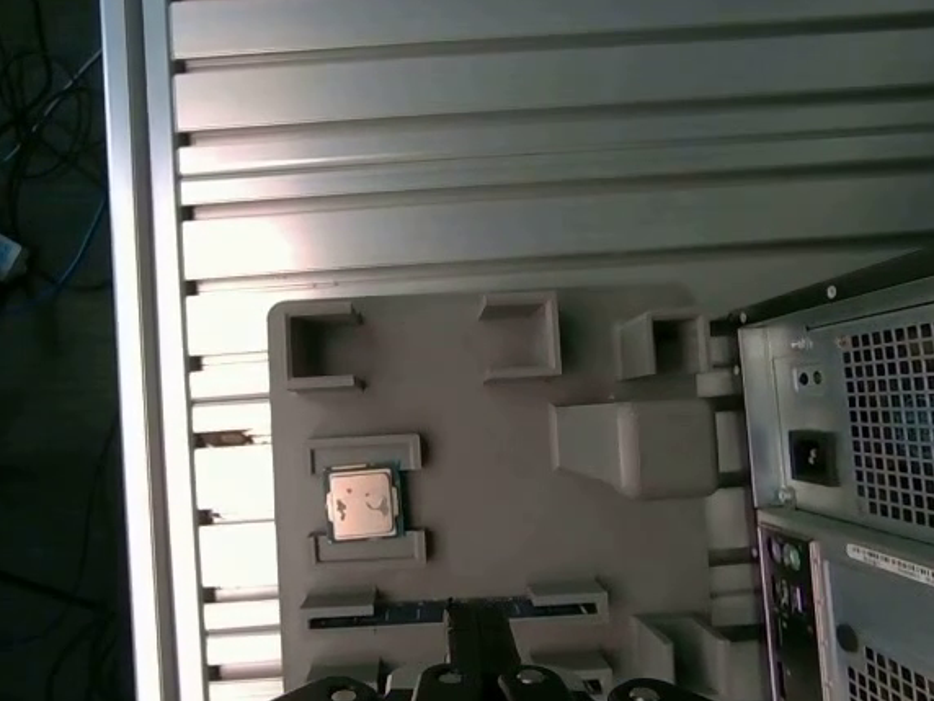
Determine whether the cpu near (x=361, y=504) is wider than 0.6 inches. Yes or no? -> Yes
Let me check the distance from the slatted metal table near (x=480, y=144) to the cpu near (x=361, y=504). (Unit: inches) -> 7.7 inches
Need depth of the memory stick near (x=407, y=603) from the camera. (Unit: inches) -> 12.7 inches
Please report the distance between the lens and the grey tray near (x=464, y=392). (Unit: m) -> 0.329 meters
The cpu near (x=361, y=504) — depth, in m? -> 0.313 meters
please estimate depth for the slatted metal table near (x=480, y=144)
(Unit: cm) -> 34.2 centimeters
